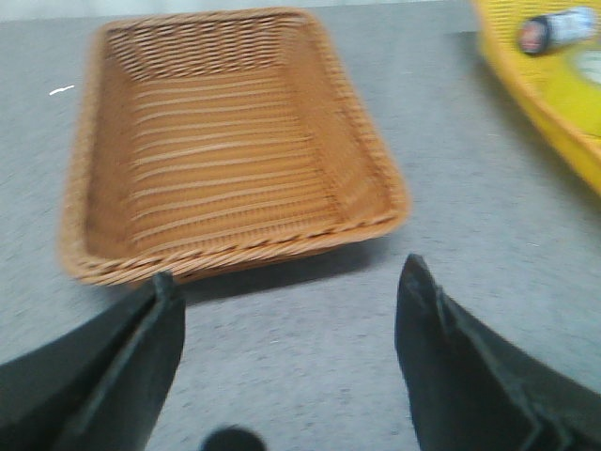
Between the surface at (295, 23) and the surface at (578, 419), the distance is 52 centimeters.
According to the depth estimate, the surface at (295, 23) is 52 centimeters from the camera.
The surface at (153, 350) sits 9 centimeters from the camera.
